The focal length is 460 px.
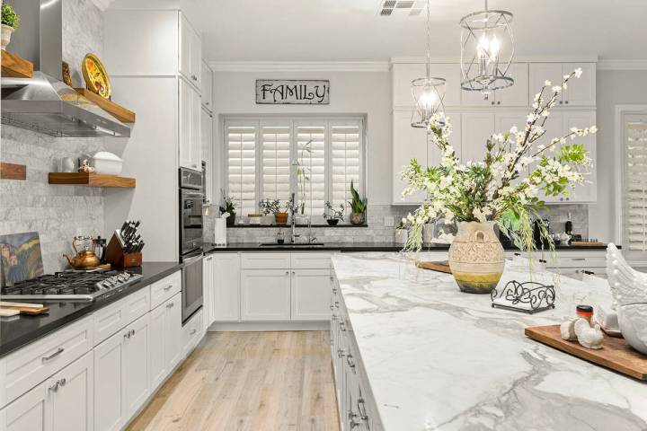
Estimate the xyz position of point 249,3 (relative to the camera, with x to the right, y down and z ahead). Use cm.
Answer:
(-59, -168, 362)

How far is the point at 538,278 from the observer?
2363 millimetres

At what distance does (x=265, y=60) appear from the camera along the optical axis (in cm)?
507

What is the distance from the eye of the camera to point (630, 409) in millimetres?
867

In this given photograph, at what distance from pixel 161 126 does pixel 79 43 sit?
0.79 metres

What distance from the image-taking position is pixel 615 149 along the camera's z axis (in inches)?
205

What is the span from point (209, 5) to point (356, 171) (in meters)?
2.48

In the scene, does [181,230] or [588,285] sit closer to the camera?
[588,285]

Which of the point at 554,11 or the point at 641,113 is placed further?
the point at 641,113

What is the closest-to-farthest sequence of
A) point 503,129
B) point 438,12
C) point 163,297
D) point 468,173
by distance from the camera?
point 468,173 → point 163,297 → point 438,12 → point 503,129

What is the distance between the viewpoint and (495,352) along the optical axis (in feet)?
3.95

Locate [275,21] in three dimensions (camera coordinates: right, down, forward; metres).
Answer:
(-0.42, -1.69, 3.98)

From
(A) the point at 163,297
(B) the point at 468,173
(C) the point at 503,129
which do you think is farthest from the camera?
(C) the point at 503,129

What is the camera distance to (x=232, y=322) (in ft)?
15.7

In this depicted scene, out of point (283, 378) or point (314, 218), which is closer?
point (283, 378)

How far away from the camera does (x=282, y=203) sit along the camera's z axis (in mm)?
5426

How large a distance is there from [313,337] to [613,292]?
12.0 feet

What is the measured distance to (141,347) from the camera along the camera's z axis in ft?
9.05

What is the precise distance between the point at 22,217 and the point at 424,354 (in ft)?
8.22

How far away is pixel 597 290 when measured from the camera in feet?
6.86

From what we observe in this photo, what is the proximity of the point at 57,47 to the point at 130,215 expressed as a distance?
1.35 metres

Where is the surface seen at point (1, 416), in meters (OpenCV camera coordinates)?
(-1.04, 0.65, 1.48)

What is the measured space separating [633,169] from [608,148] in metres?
0.36
